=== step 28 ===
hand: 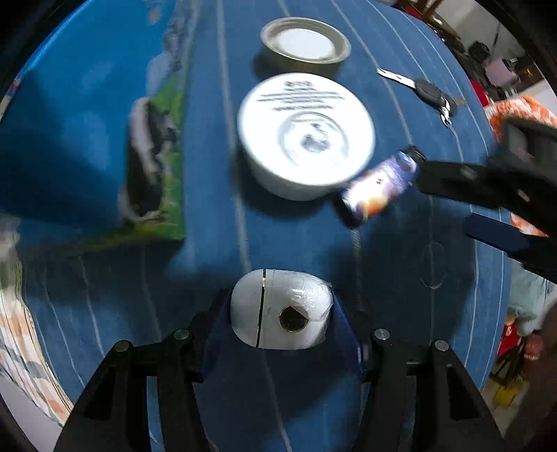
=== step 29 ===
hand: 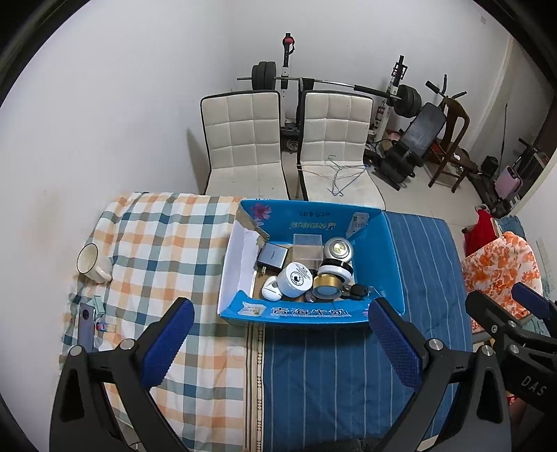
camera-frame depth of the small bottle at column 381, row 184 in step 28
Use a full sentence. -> Measured from the camera, the small bottle at column 381, row 184 in step 28 is 124 mm away.
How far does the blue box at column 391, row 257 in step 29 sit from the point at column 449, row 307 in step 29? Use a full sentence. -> The distance separating the point at column 449, row 307 in step 29 and the blue box at column 391, row 257 in step 29 is roughly 298 mm.
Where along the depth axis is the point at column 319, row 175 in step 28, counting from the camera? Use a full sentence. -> The photo places the point at column 319, row 175 in step 28 at a depth of 98 mm.
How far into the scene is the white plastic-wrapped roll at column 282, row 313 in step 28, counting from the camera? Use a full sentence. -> In camera coordinates, the white plastic-wrapped roll at column 282, row 313 in step 28 has a depth of 98 mm.
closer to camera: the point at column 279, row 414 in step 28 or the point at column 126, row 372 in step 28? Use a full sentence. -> Of the point at column 279, row 414 in step 28 and the point at column 126, row 372 in step 28, the one in front from the camera's view is the point at column 126, row 372 in step 28.
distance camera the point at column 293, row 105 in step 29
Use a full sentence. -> The estimated depth of the point at column 293, row 105 in step 29 from the camera is 1921 mm.
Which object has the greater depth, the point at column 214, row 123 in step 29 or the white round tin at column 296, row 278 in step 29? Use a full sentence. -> Of the point at column 214, row 123 in step 29 and the white round tin at column 296, row 278 in step 29, the more remote from the camera is the point at column 214, row 123 in step 29.
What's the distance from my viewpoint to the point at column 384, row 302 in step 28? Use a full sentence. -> The camera is separated from the point at column 384, row 302 in step 28 by 138 mm.
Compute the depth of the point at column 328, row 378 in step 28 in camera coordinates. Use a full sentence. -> From the lens, the point at column 328, row 378 in step 28 is about 135 mm away.
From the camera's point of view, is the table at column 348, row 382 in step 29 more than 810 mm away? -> no
